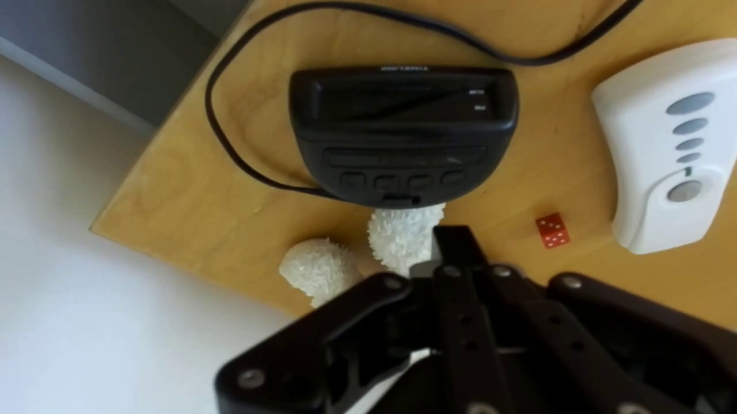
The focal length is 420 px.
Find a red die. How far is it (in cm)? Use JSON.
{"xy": [553, 232], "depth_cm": 26.7}
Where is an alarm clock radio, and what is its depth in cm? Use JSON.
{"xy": [404, 136], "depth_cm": 17.2}
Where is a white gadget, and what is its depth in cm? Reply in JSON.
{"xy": [651, 149], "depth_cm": 19.3}
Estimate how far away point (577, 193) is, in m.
0.26
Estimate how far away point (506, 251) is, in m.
0.30
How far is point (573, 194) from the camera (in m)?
0.26
